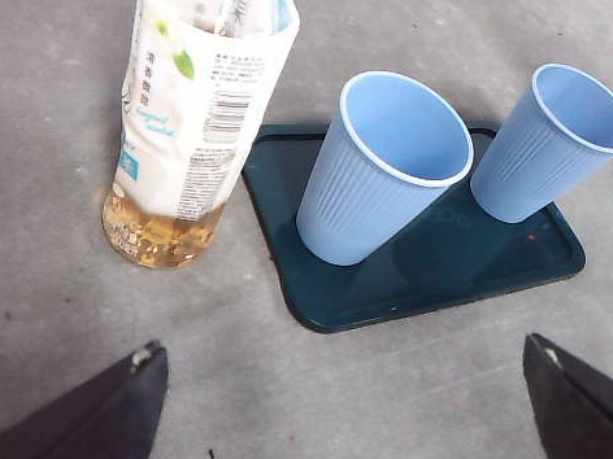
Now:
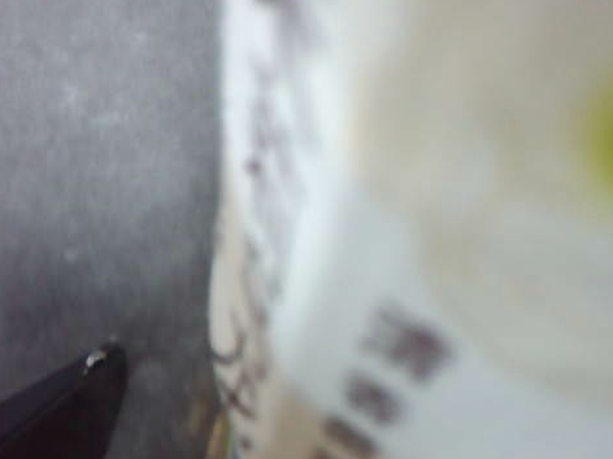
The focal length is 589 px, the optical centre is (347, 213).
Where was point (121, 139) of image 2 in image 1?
[72, 72]
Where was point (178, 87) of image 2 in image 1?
[108, 52]
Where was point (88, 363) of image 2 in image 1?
on the gripper
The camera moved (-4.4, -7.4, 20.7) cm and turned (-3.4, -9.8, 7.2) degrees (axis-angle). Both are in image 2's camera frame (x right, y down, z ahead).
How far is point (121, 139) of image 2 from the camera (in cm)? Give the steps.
In image 1: (72, 72)
Lens distortion: small
With the camera's turn undone = (72, 72) rotated by (3.4, 9.8, -7.2) degrees = (167, 73)
Parallax in y = 73 − 139 = -66 px
Pixels from centre = 73 − 213 = -140 px
Depth = (focal length × move down − pixels from centre × move ahead) / parallax = (589 × (-7.4) − (-140) × 20.7) / (-66) = (-4358.6 − (-2898)) / (-66) = -1460.6 / (-66) = 22.1 cm
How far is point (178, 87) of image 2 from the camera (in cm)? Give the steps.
In image 1: (108, 52)
Lens distortion: small
With the camera's turn undone = (108, 52) rotated by (3.4, 9.8, -7.2) degrees = (196, 48)
Parallax in y = 48 − 87 = -39 px
Pixels from centre = 48 − 213 = -165 px
Depth = (focal length × move down − pixels from centre × move ahead) / parallax = (589 × (-7.4) − (-165) × 20.7) / (-39) = (-4358.6 − (-3415.5)) / (-39) = -943.1 / (-39) = 24.2 cm
